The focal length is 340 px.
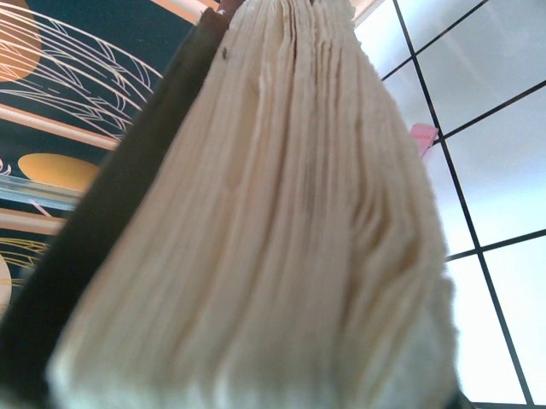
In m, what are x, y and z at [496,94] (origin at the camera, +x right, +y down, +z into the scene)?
(0.173, -0.088, 0.259)

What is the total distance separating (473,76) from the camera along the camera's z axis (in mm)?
276

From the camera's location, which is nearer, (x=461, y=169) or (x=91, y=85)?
(x=461, y=169)

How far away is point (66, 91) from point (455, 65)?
548 mm

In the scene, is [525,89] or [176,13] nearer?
[525,89]

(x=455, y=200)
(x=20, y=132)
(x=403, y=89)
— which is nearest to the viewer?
(x=455, y=200)

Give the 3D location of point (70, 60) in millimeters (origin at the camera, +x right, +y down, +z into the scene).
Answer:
(-290, -212, 478)

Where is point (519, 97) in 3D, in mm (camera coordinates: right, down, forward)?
(182, -81, 245)

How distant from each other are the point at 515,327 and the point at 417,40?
0.882 feet

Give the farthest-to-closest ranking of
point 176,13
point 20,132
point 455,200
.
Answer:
point 20,132 → point 176,13 → point 455,200

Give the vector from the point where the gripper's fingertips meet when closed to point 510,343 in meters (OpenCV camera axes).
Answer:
(0.153, 0.054, 0.125)

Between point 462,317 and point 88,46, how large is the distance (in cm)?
54.1

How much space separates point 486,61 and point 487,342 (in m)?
0.216

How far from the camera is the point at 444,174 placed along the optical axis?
27.9cm

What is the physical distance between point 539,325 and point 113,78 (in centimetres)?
57.9

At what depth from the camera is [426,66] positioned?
315 millimetres

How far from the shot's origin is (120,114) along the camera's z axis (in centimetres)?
58.5

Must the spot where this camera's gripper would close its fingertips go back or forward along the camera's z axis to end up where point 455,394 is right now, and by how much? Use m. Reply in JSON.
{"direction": "back", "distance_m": 0.038}

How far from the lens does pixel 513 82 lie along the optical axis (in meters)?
0.251

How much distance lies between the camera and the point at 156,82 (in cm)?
52.2

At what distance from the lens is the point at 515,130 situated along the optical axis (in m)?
0.242

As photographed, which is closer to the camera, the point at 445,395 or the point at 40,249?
the point at 445,395

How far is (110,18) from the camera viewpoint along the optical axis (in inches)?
16.72

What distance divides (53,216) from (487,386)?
879 millimetres

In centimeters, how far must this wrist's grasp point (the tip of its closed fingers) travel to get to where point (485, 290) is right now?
20.8

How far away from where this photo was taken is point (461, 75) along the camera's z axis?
0.933 ft

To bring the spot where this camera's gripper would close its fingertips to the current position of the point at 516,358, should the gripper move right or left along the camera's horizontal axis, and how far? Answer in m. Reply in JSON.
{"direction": "right", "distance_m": 0.154}
